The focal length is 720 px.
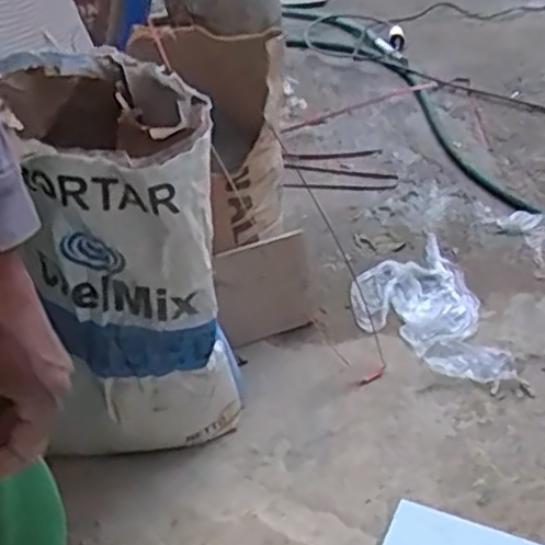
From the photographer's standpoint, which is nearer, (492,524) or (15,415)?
(15,415)

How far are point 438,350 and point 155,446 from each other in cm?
48.6

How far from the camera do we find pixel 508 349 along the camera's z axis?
1191mm

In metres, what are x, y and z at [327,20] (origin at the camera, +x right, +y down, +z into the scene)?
(0.174, -0.755, 2.266)

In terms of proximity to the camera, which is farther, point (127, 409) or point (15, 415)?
point (127, 409)

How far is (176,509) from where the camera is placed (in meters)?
0.96

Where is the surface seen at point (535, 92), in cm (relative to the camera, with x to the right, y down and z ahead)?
(67.4, -45.8, 182.6)

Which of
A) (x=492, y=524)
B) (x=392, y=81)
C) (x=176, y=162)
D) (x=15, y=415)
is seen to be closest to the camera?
(x=15, y=415)

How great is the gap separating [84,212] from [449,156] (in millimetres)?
1064

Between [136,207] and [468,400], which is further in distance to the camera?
[468,400]

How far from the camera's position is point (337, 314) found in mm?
1249

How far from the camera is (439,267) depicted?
1345 millimetres

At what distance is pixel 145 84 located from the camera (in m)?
0.93

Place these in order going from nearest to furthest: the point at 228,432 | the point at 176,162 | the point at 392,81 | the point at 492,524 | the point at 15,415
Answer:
the point at 15,415, the point at 176,162, the point at 492,524, the point at 228,432, the point at 392,81

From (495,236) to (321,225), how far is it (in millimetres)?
348

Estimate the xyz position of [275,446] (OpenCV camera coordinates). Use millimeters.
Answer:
(5, 263, 1066)

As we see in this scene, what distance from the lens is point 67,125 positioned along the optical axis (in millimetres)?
1090

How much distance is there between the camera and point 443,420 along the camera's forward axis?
1074 mm

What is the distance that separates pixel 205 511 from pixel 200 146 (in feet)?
1.56

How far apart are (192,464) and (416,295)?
0.52 meters

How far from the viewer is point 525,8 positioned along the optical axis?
2209mm

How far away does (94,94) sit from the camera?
106.0 cm

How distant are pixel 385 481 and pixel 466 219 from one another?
27.34 inches
